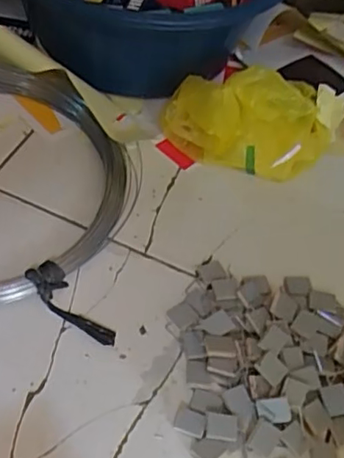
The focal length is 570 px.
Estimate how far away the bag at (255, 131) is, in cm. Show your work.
Endpoints: (166, 103), (330, 144)
Real size ~ 18.5 cm
Size in pixels = sqrt((330 - 166)**2 + (144 - 103)**2) = 169 px
Depth = focal length * real size / size in pixels = 570 * 18.5 / 169 = 62.4 cm
